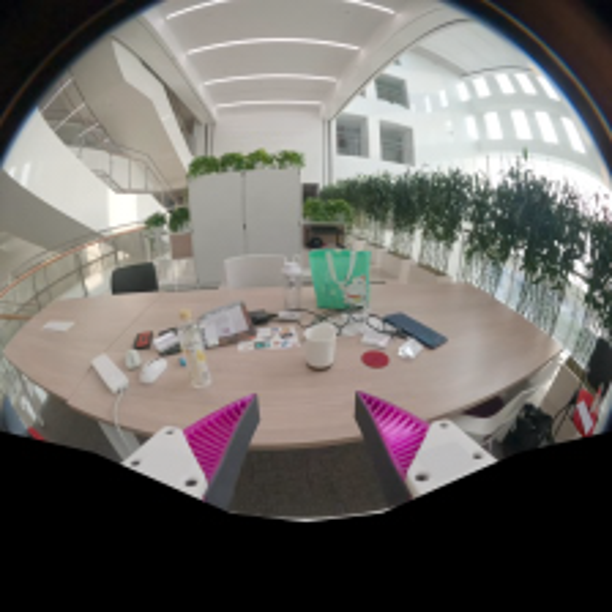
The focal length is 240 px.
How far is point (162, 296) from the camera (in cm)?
127.6
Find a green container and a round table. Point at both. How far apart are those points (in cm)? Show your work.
Green container: at (340, 277), depth ≈ 99.4 cm
Round table: at (411, 370), depth ≈ 66.2 cm
Gap across the image ≈ 36.1 cm
Depth gap = 99.4 - 66.2 = 33.2 cm
Total distance = √(gap across the image² + depth gap²) = √(36.1² + 33.2²) = 49.0 cm
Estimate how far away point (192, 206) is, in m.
2.92
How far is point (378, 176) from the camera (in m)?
3.96
